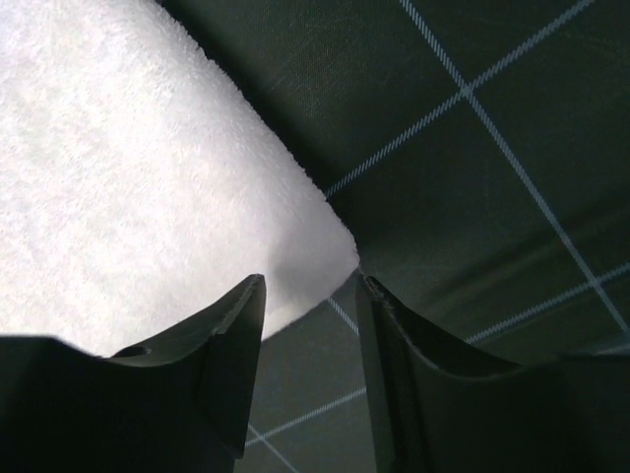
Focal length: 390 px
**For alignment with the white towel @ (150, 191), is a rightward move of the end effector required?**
Nope.

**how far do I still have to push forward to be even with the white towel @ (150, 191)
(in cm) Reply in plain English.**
For the fingertips to be even with the white towel @ (150, 191), the arm must advance 5.1 centimetres.

